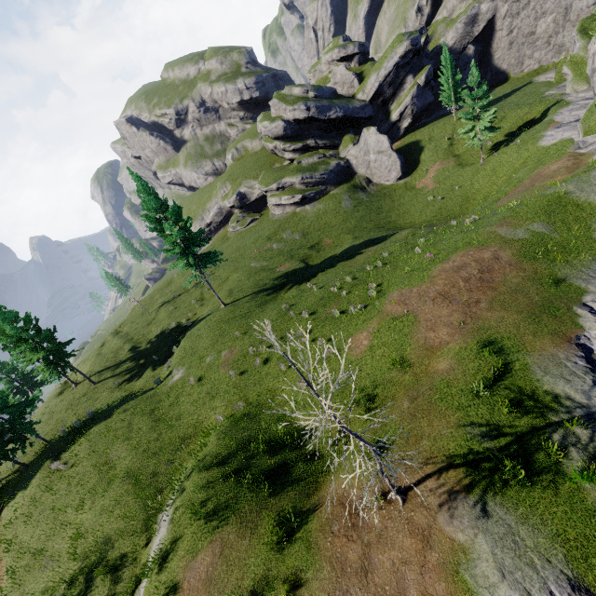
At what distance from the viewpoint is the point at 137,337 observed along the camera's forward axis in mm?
39281

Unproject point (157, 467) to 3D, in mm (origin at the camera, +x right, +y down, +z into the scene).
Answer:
(-8620, 10453, 18328)

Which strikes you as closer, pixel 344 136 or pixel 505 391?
pixel 505 391

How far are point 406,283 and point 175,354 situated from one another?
2224 cm

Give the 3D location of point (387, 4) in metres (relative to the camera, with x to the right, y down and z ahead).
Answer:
(20.51, -67.04, 68.00)

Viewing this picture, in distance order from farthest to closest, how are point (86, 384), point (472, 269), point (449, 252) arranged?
point (86, 384) → point (449, 252) → point (472, 269)

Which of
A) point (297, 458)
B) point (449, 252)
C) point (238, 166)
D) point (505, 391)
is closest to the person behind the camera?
point (505, 391)

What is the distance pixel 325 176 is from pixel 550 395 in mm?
44003

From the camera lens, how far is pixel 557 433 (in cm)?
985

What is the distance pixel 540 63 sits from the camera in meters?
46.9

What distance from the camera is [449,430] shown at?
36.9 feet

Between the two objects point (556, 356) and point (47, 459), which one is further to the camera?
point (47, 459)

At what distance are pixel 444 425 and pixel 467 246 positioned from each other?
508 inches

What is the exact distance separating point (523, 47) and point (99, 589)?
7781 centimetres

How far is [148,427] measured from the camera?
21359 millimetres

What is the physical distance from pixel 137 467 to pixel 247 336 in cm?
1147

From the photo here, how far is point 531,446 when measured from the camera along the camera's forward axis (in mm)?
9797

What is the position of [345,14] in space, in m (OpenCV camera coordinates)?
(12.01, -71.01, 74.62)

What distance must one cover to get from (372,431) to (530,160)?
108 feet

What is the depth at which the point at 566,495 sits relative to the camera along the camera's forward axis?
8.49m

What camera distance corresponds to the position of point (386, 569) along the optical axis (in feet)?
29.2

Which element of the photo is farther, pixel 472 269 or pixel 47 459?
pixel 47 459

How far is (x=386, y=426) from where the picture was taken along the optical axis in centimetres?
1277
